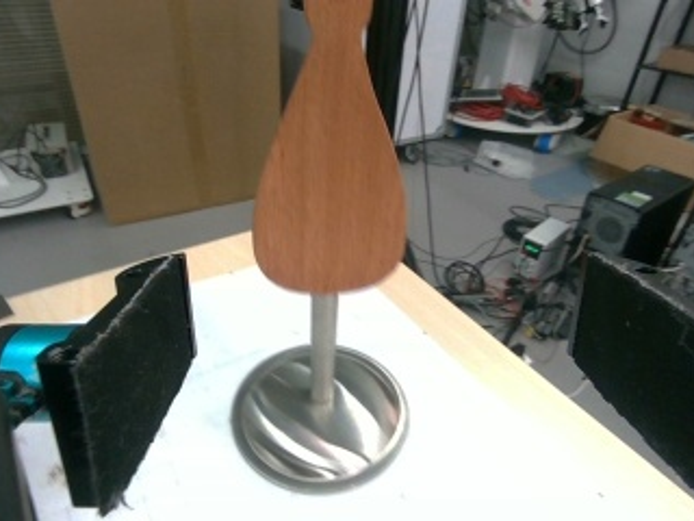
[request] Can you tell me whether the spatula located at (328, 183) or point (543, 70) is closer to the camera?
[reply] The nearer one is the spatula located at (328, 183).
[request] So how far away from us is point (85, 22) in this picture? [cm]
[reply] Around 143.1 cm.
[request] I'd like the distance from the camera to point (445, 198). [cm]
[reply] The camera is 217.0 cm from point (445, 198).
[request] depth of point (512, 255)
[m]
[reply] Approximately 1.802 m.
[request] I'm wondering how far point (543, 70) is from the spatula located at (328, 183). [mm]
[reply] My estimate is 3444 mm.
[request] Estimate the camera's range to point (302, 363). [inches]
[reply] That's 17.1 in.
